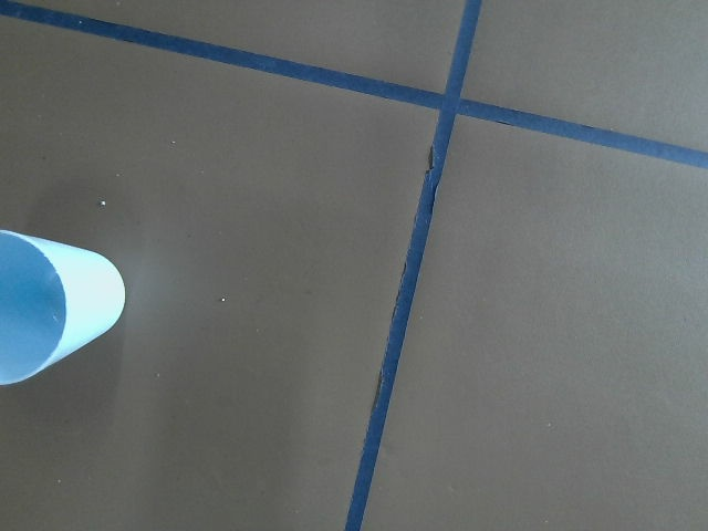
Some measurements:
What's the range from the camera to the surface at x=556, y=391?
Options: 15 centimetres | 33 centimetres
33 centimetres
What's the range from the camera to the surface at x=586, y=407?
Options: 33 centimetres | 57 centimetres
33 centimetres
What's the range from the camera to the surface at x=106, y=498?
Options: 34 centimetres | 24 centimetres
34 centimetres
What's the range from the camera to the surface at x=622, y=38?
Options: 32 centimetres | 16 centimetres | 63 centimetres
32 centimetres
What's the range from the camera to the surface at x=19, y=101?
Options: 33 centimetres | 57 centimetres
33 centimetres
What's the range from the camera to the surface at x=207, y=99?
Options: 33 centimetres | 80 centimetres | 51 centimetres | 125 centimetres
33 centimetres
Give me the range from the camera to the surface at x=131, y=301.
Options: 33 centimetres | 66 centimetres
33 centimetres
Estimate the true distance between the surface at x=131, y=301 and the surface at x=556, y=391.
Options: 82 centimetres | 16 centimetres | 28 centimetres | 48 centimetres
28 centimetres
